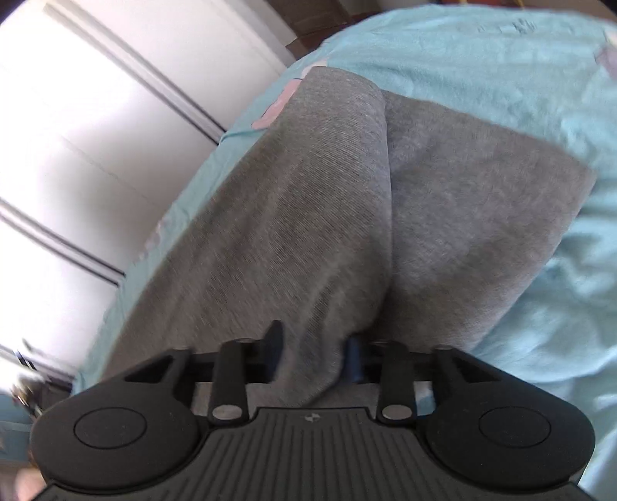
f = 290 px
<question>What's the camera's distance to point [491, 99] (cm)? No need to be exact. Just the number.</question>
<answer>14</answer>
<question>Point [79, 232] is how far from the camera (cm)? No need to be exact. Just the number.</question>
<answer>93</answer>
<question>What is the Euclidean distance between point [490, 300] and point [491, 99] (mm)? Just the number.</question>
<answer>134</answer>
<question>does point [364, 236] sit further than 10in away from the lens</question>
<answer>nope</answer>
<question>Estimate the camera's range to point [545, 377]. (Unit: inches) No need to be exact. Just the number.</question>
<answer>3</answer>
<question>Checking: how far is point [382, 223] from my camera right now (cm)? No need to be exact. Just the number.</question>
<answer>13</answer>
